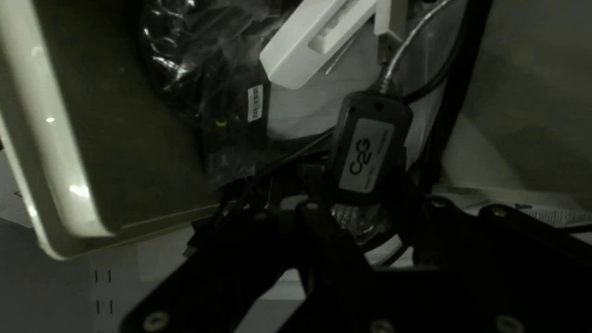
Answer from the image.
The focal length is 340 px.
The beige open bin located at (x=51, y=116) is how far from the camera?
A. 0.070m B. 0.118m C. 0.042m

B.

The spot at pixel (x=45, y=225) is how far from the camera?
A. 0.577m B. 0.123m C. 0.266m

B.

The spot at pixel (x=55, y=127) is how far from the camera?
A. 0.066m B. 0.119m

B.

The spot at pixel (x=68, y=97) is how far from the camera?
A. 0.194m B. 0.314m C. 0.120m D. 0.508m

C.

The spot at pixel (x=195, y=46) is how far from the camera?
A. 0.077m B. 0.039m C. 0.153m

C.

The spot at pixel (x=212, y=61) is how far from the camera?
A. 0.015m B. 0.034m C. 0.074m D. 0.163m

D.

